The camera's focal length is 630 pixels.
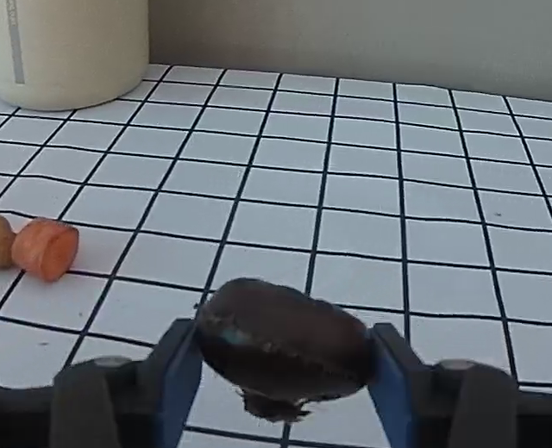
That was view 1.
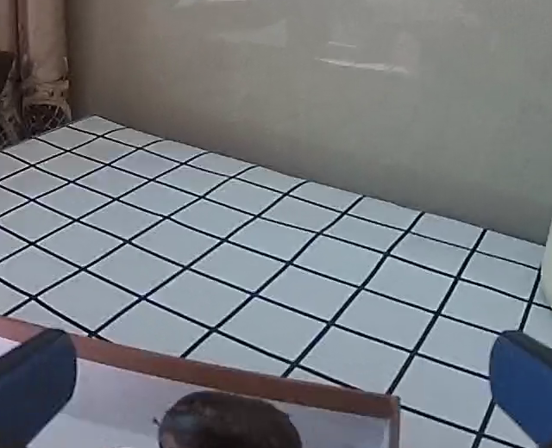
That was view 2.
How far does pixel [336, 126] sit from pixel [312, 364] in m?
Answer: 0.245 meters
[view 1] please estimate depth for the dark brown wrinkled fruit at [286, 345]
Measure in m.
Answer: 0.128 meters
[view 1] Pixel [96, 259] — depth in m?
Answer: 0.316 meters
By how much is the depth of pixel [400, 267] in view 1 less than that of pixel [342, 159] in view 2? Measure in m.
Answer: 0.188 meters
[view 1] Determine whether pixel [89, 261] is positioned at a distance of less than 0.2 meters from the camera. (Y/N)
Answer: N
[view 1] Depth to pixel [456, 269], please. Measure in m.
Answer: 0.319 meters
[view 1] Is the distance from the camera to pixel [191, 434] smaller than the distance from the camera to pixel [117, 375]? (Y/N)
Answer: N
